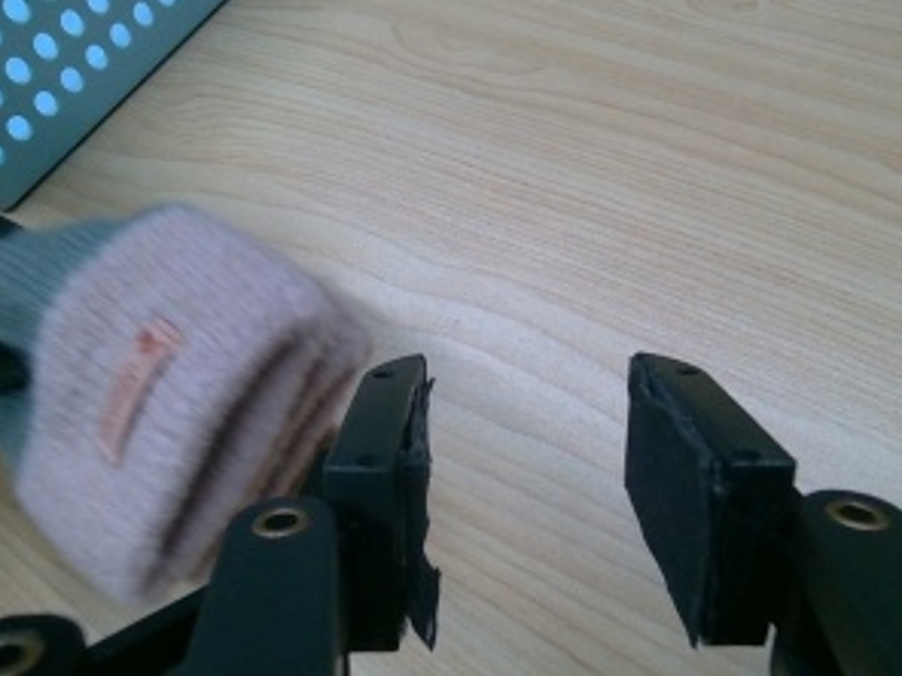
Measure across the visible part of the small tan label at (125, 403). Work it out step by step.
True size ≈ 3.2 cm
Edge pixels: (102, 449), (168, 323)
Size in the image = √((168 - 102)² + (449 - 323)²) = 142 px
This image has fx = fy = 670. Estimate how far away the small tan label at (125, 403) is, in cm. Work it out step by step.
Distance from the camera = focal length × true size / size in the image = 670 × 3.2 / 142 = 15.1 cm
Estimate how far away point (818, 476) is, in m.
0.17
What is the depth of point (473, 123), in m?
0.25
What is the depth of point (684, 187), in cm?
22.2
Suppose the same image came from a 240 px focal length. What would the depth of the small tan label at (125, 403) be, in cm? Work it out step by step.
Distance from the camera = focal length × true size / size in the image = 240 × 3.2 / 142 = 5.4 cm
